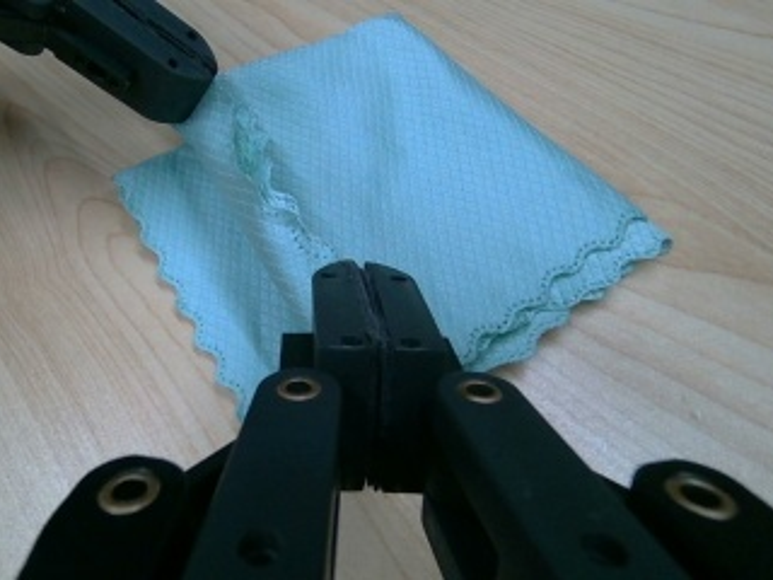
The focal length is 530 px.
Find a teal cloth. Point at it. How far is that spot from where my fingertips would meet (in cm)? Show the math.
Where the fingertips would meet: at (357, 320), depth ≈ 11.2 cm
Teal cloth: at (356, 158), depth ≈ 16.2 cm
Ahead = object depth − fingertip depth = 16.2 − 11.2 = 5.0 cm
Right of the fingertips ≈ 0.4 cm
Down from the fingertips ≈ -4.7 cm
Distance = √(ahead² + right² + down²) = √(5.0² + 0.4² + (-4.7)²) = 6.9 cm
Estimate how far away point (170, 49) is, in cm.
14.7
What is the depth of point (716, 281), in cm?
13.8
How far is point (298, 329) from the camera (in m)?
0.14
